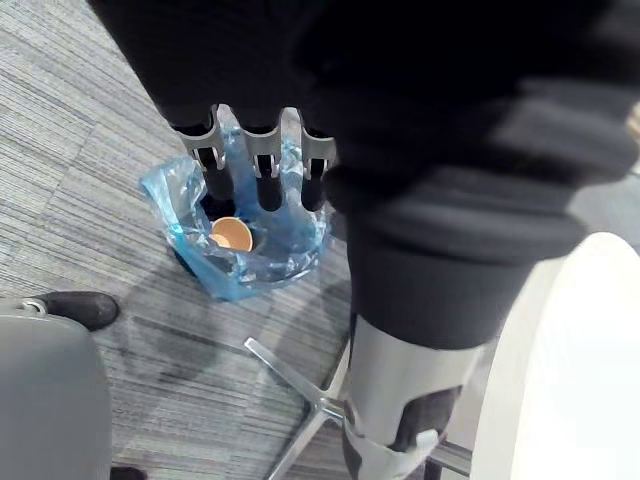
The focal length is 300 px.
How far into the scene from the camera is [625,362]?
273mm

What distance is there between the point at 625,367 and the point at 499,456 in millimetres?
212

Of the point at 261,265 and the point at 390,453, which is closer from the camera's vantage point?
the point at 390,453

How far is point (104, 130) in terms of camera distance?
548mm

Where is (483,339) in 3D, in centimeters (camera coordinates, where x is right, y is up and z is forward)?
(3.5, -2.0, 6.8)

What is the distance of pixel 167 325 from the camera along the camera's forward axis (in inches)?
22.66

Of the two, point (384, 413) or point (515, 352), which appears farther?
point (515, 352)

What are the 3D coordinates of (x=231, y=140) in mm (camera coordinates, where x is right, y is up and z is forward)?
(-133, 150, 417)

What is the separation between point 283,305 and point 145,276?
288 mm

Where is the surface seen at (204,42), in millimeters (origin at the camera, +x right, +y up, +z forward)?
(-23, 39, 57)

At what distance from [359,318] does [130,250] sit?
0.604 metres

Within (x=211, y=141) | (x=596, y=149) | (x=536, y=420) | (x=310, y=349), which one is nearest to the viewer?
(x=596, y=149)

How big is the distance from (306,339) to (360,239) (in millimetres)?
705

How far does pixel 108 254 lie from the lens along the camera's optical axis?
0.535 meters

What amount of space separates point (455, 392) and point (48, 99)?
0.726 metres

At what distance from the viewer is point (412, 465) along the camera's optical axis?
9.5 cm

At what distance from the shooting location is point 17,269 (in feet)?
1.539

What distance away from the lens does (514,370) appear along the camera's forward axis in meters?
0.179

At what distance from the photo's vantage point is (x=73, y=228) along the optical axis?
51.2cm

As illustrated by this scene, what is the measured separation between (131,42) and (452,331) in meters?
0.088

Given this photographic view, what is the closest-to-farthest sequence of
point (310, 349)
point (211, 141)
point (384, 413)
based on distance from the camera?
point (384, 413) < point (211, 141) < point (310, 349)

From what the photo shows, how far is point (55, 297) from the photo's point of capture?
1.549 feet
